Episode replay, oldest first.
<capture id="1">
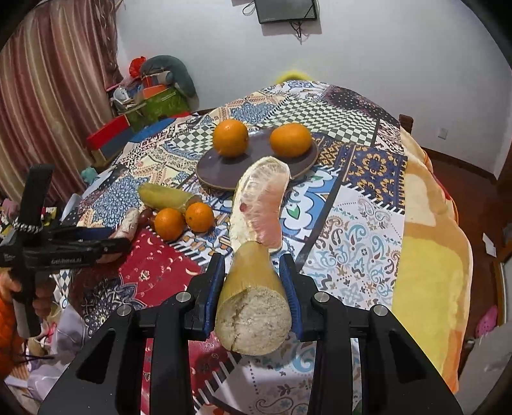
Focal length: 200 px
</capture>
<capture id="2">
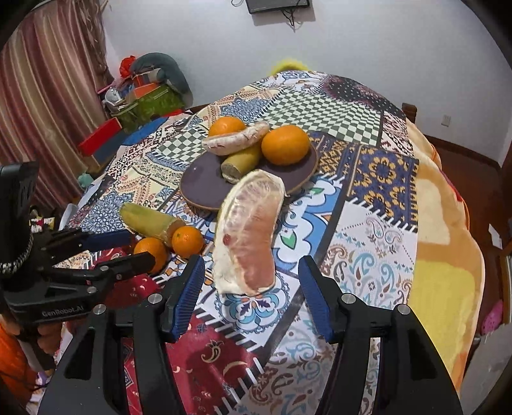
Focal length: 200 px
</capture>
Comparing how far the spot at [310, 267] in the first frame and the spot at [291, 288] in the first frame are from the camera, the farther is the spot at [310, 267] in the first frame.
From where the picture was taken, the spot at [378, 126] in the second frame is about 315mm away.
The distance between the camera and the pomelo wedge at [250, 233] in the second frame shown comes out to 167mm.
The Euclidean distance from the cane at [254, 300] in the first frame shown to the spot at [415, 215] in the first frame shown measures 247mm.
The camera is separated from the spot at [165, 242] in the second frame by 193mm.
